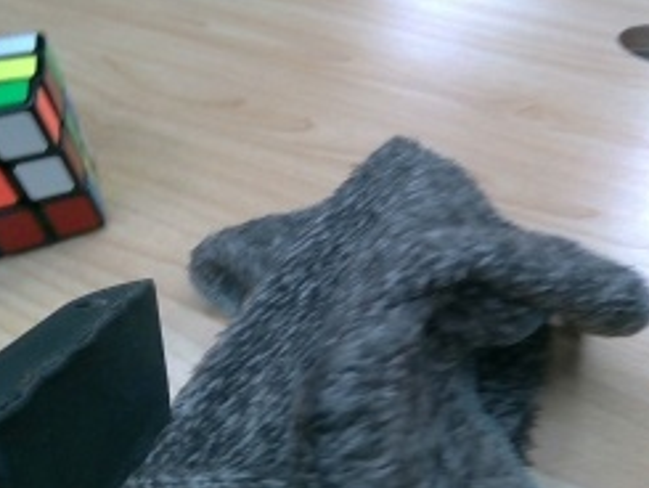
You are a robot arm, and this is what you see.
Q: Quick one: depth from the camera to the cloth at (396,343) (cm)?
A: ~12.0 cm
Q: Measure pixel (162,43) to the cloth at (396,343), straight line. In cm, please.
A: ~28.3 cm
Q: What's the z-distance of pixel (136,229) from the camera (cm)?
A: ~23.5 cm
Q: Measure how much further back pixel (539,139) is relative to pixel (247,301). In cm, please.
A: ~9.7 cm
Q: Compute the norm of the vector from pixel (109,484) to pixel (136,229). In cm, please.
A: ~16.8 cm
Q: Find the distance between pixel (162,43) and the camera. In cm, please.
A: ~34.6 cm
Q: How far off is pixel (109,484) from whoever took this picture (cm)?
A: ~7.7 cm
